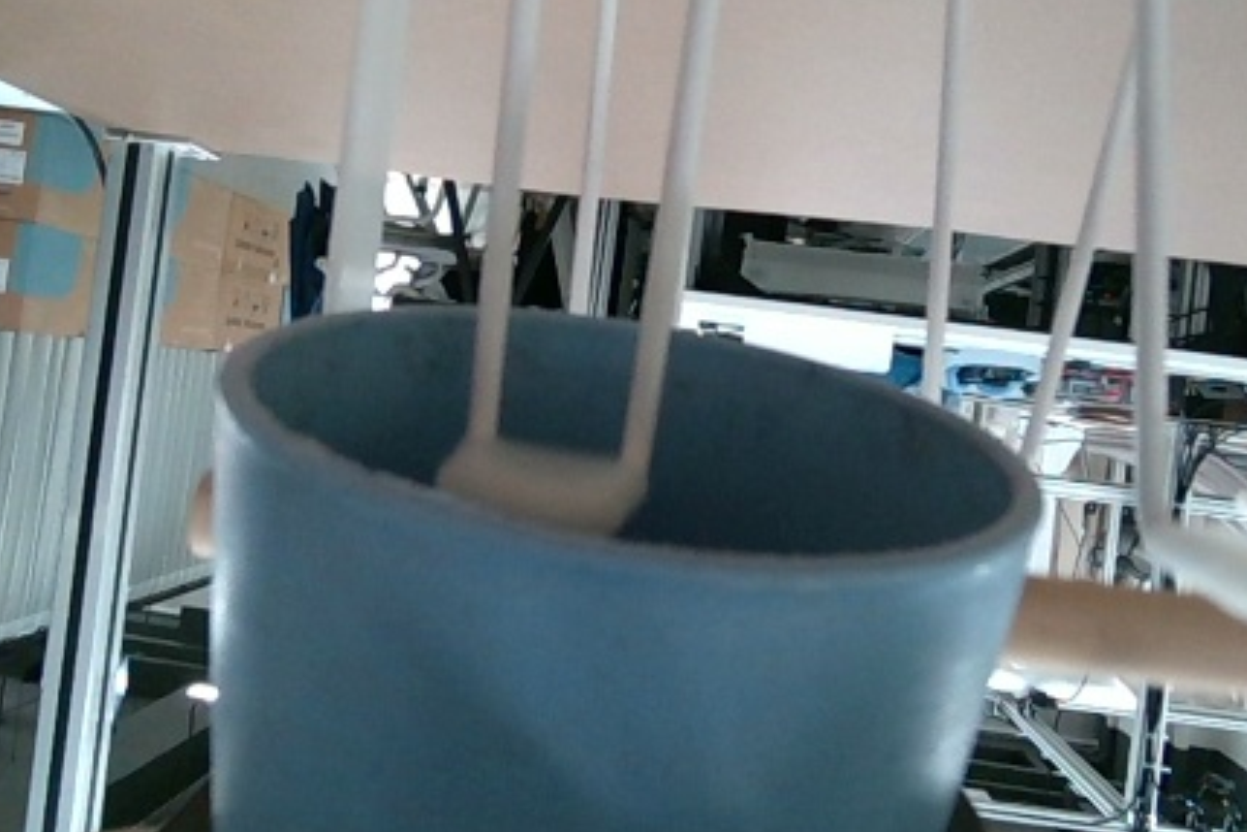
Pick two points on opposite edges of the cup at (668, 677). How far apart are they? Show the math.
Actual span ≈ 6.5 cm
Edge pixels: (213, 677), (986, 677)
Span in pixels = 986 - 213 = 773 px
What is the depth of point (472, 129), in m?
0.687
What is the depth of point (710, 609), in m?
0.076
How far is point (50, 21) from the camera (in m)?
0.553
